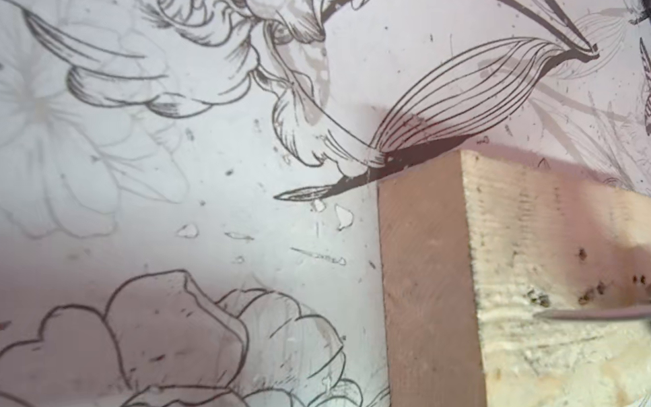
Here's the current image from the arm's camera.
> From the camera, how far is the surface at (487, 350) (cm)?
about 11.7 cm
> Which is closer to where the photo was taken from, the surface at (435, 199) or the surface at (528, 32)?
the surface at (435, 199)
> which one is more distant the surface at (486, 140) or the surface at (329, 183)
the surface at (486, 140)
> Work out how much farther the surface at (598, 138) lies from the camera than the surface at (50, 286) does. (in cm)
about 16.1 cm
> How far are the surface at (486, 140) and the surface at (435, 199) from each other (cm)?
about 8.2 cm
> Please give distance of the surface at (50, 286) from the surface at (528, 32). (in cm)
about 24.7 cm
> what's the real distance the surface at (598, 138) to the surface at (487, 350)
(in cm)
about 21.5 cm
